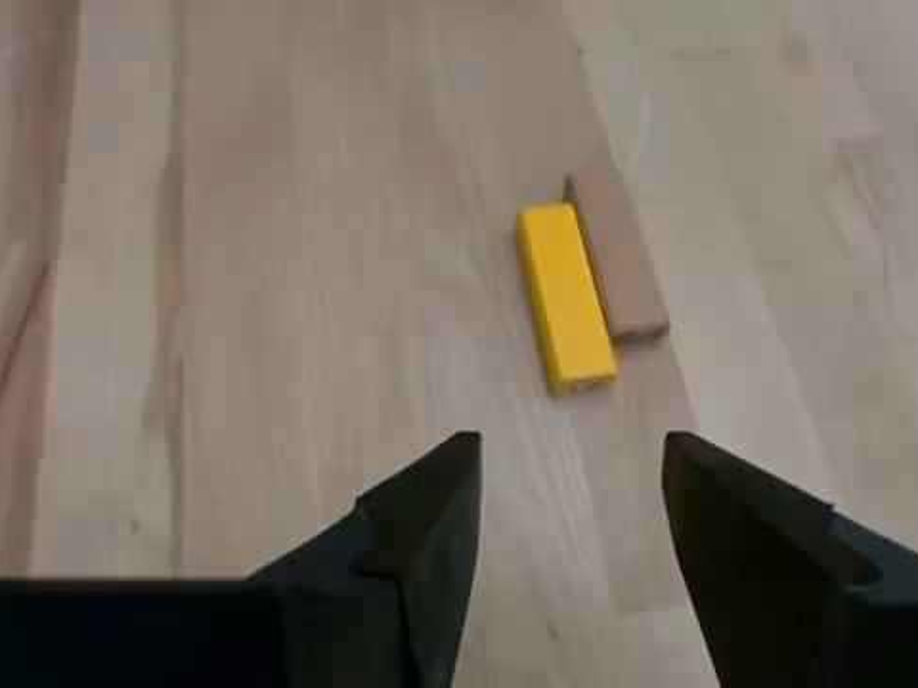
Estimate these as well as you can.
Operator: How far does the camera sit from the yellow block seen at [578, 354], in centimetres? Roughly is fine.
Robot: 23 centimetres
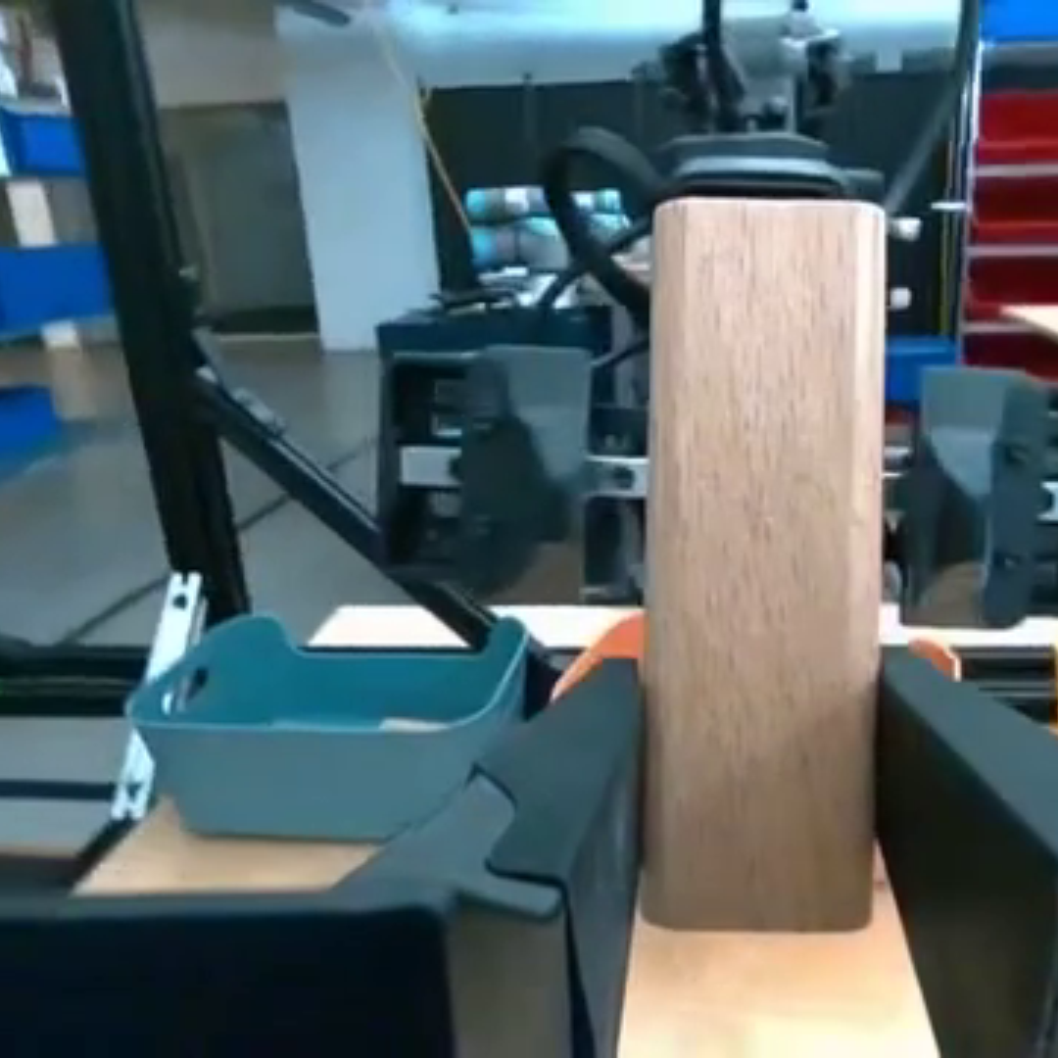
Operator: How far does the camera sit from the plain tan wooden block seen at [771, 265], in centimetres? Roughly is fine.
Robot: 10 centimetres
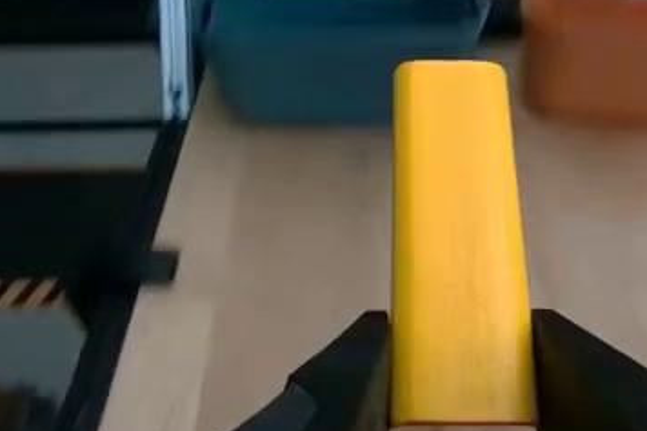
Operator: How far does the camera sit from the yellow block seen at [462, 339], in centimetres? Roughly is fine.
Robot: 9 centimetres
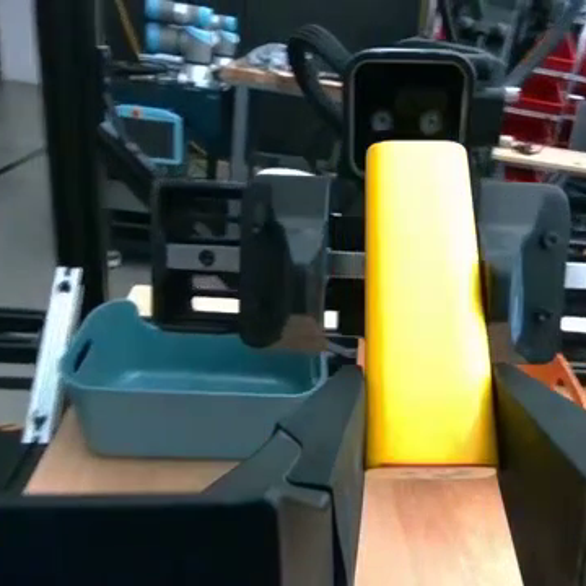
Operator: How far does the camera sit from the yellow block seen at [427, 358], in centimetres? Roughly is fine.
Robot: 10 centimetres
